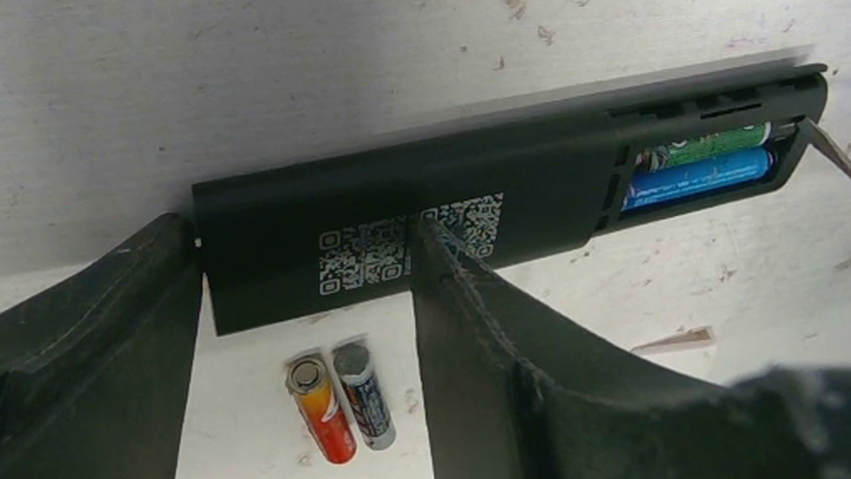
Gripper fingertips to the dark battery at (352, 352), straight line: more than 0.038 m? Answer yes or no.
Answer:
Yes
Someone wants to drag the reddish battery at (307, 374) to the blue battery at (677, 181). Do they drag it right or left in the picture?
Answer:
Right
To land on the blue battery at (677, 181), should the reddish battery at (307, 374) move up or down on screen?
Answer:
Up
